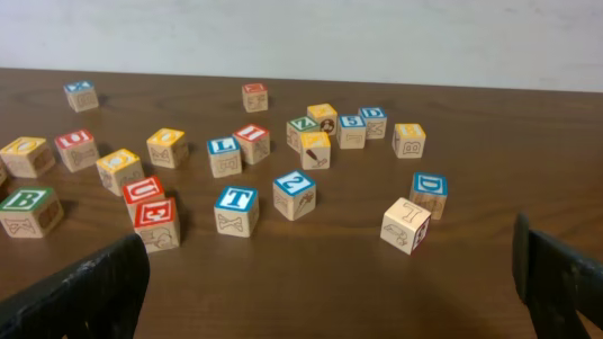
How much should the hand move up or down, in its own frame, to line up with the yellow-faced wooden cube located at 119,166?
down 0.099m
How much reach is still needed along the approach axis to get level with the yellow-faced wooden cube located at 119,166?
0.229m
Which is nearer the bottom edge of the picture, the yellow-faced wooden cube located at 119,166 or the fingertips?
the fingertips
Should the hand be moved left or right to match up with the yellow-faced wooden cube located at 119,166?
left
